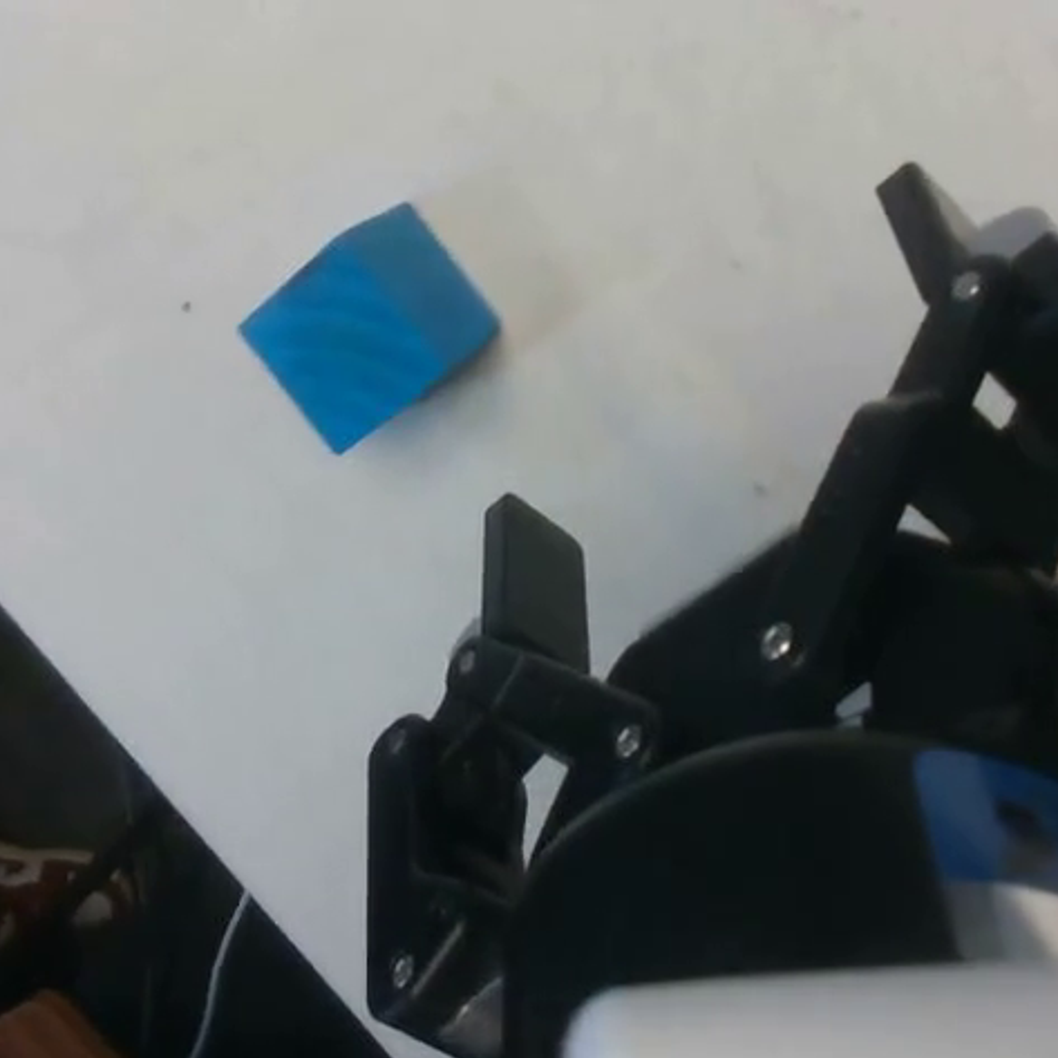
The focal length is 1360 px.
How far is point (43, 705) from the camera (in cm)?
173.2
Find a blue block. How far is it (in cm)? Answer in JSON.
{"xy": [381, 314], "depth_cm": 38.9}
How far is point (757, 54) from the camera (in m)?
0.375
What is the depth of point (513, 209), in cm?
41.6
